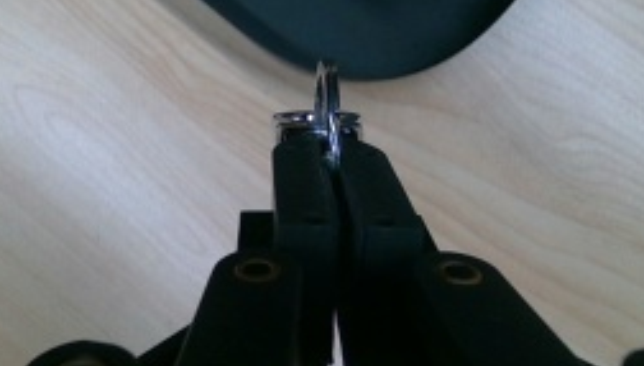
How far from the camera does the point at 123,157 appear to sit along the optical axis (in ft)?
0.873

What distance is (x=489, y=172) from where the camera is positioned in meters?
0.270

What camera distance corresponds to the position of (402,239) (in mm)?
79

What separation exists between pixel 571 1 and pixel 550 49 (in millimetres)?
24

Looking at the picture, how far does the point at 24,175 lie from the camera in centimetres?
26.7

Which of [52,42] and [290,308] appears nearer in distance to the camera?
[290,308]

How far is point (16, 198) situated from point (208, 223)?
98 mm

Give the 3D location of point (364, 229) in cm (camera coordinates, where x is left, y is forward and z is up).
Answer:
(-0.6, 7.8, -0.6)

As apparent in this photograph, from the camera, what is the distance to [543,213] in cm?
27.3

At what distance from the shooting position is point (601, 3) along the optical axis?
0.262 m

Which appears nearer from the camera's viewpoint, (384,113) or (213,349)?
(213,349)

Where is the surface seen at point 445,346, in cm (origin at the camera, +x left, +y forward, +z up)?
(-1.4, 6.4, -1.8)

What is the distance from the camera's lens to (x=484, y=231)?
10.78 inches

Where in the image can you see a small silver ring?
[325,98]

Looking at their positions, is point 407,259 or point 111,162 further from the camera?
point 111,162

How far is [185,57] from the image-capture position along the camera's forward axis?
0.855ft

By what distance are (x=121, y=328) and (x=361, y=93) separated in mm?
168

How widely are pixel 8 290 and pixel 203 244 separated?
0.343 ft
